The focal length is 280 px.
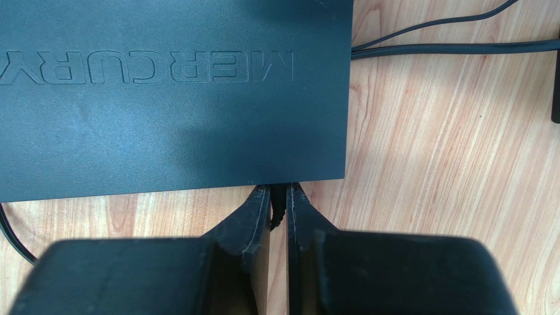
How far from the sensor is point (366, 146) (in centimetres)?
15.6

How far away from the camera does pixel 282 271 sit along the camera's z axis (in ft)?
0.54

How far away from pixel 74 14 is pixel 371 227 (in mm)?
171

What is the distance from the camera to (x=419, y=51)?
14.7 cm

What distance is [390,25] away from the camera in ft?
0.47

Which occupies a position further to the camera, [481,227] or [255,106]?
[481,227]

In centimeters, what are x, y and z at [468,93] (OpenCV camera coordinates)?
(10.8, -3.6, 15.7)

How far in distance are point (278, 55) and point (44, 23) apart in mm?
83

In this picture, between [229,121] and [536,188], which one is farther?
[536,188]

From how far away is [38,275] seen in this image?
1.28 inches

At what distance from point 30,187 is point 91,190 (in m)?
0.02

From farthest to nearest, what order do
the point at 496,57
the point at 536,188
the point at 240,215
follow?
the point at 536,188 > the point at 496,57 > the point at 240,215

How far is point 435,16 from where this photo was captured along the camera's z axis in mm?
146

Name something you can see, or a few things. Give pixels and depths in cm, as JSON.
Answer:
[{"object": "small black plug", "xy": [278, 209], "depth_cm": 12.9}]

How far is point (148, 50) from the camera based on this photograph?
103 millimetres

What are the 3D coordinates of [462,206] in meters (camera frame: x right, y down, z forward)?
(0.114, 0.031, 0.172)

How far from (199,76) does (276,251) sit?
106 millimetres

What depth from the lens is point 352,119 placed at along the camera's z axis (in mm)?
152
